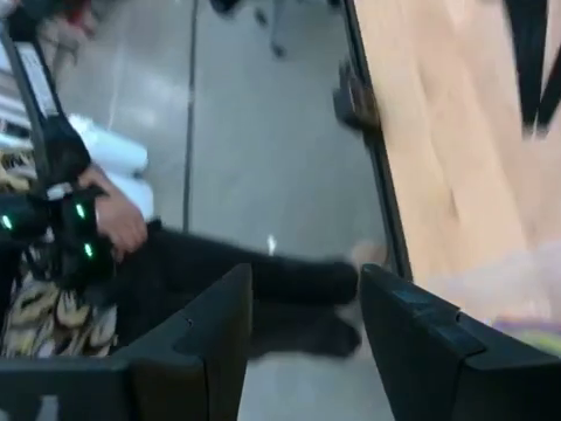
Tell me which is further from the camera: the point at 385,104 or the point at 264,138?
the point at 264,138

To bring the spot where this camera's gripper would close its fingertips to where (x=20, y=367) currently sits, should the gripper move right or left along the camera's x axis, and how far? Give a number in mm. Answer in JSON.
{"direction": "left", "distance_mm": 33}

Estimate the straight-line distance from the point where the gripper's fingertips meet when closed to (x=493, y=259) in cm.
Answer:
26.8

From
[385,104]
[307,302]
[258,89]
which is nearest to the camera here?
[385,104]

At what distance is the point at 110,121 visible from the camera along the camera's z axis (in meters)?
4.044

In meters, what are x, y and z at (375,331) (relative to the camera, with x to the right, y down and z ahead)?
(0.024, 0.030, 0.095)

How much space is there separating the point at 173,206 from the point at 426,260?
2.417 m

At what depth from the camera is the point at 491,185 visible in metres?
0.332

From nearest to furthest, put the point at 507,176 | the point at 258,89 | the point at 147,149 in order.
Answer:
the point at 507,176
the point at 258,89
the point at 147,149

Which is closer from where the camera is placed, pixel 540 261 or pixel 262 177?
pixel 540 261

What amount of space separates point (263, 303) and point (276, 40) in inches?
65.60

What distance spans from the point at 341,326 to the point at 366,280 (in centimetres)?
112.0

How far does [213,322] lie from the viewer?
69 millimetres

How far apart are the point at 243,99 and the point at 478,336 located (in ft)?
7.605

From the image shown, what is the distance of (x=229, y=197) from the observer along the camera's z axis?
213.7 centimetres

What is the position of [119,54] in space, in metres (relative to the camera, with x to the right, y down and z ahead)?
(-1.845, -1.791, 4.323)

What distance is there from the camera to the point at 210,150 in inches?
95.05

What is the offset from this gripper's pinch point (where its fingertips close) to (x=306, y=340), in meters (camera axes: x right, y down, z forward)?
(0.064, 0.346, 0.954)

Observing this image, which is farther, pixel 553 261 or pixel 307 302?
pixel 307 302

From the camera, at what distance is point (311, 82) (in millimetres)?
1847

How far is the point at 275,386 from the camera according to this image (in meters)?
1.579

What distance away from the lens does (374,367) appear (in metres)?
1.286

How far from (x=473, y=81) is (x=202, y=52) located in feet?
9.174

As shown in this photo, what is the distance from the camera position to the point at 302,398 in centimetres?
146.9

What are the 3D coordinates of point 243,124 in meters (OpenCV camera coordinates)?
(-0.215, -0.498, 2.207)

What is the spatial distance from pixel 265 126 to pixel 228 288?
2.007m

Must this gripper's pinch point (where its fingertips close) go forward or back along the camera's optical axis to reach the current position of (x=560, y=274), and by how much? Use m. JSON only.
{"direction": "forward", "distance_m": 0.172}
